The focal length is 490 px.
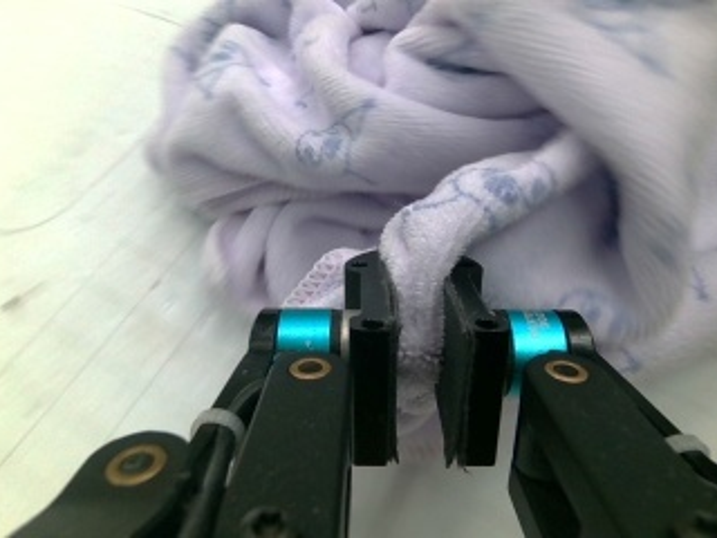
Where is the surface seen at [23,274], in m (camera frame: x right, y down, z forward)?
(-0.126, 0.002, 0.183)

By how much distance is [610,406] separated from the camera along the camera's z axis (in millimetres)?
63

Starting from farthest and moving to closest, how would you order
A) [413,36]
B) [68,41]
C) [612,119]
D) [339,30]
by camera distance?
[68,41] → [339,30] → [413,36] → [612,119]

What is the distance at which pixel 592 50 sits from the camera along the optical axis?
0.10 m

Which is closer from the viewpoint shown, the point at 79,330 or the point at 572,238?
the point at 572,238

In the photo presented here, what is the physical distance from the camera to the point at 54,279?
0.595 ft

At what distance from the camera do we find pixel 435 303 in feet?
0.31

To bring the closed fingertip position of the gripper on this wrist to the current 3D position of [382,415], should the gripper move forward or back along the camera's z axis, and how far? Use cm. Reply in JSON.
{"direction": "back", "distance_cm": 3.3}

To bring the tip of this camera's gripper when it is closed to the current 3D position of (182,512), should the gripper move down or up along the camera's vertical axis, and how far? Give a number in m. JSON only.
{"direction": "down", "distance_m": 0.018}

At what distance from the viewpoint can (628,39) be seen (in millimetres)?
97

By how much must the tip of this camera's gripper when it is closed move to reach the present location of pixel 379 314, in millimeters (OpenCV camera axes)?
(-7, 0, -32)

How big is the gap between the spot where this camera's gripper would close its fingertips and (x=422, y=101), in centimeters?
5.0

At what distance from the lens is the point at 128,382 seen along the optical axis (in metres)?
0.16

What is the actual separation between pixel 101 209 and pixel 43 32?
0.465 feet

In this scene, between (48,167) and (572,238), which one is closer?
(572,238)

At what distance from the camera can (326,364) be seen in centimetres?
7.1

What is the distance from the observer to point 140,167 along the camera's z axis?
0.21 m

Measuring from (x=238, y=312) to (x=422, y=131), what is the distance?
9.2 centimetres

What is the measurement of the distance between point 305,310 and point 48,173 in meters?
0.18

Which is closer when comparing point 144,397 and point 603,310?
point 603,310

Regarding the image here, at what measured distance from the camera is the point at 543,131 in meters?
0.11

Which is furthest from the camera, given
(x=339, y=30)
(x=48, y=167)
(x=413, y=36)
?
(x=48, y=167)

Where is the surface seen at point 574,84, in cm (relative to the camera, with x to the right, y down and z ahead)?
(4.2, -3.6, 9.5)

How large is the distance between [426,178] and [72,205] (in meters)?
0.15

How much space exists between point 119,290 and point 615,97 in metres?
0.17

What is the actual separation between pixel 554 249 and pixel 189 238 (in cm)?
13.7

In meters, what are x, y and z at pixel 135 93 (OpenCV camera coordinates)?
(-0.108, -0.085, 0.234)
